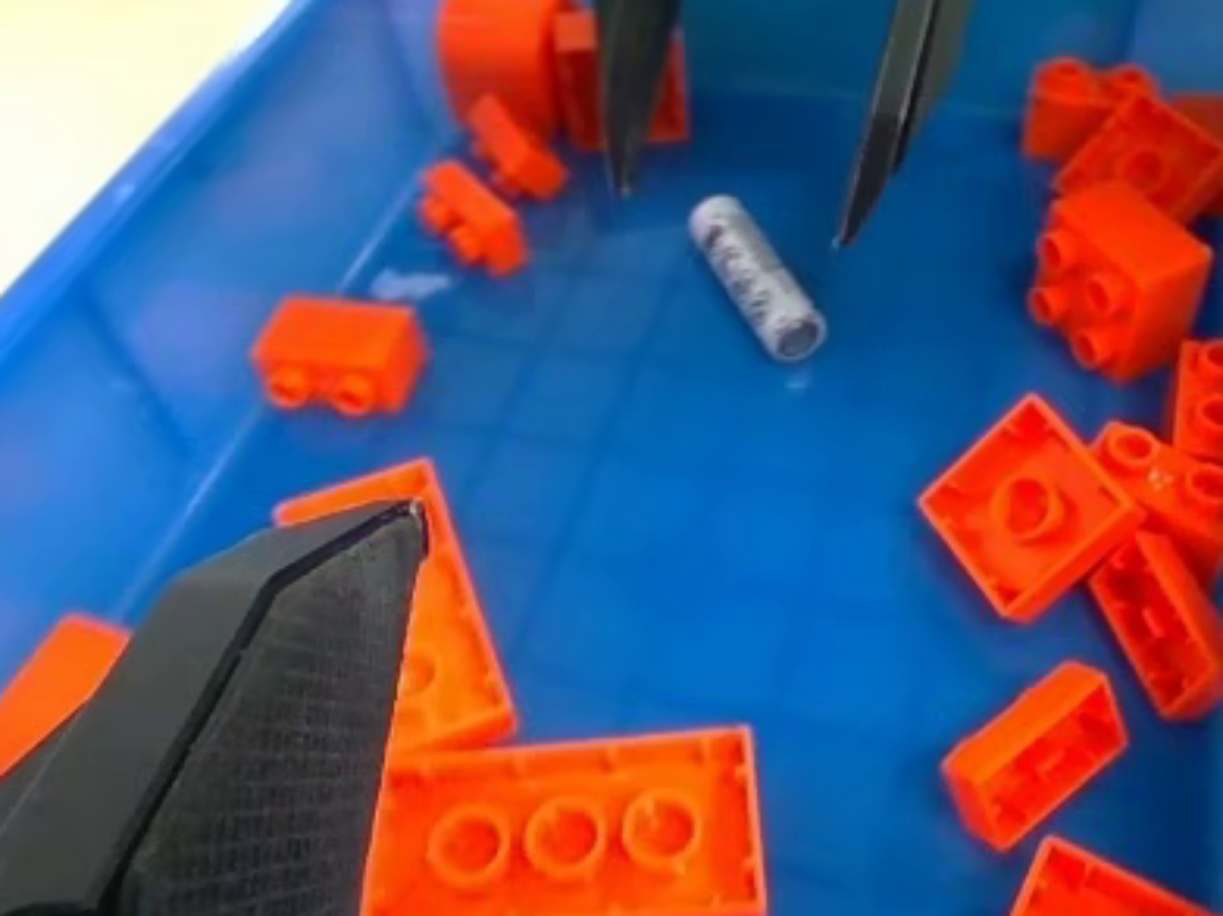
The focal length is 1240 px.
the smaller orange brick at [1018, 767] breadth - 1.6 centimeters.
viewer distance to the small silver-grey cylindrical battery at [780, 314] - 26.2 centimeters.
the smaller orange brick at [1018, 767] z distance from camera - 19.6 centimeters.
